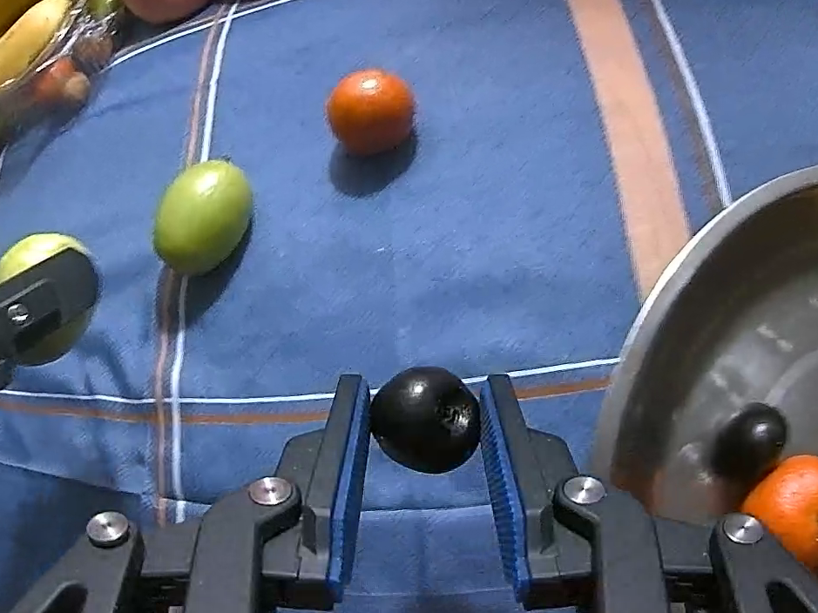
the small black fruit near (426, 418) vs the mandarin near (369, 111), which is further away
Comparing how far the small black fruit near (426, 418) and the mandarin near (369, 111) are from the camera, the farther is the mandarin.
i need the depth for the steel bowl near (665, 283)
The distance between the lens and the steel bowl near (665, 283) is 15 cm.
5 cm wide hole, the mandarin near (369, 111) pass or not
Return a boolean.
True
